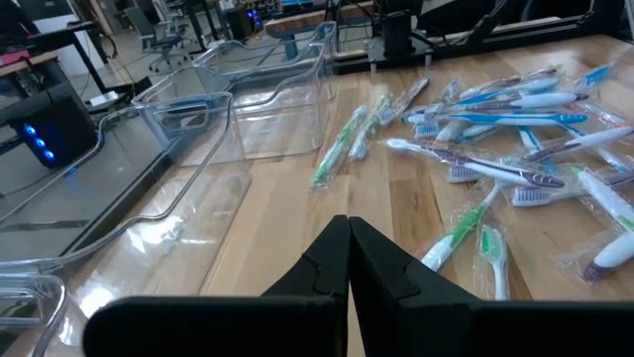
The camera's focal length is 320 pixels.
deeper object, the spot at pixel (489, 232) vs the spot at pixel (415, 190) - the spot at pixel (415, 190)
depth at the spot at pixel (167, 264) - 313 millimeters
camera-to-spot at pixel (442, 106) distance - 404 millimeters
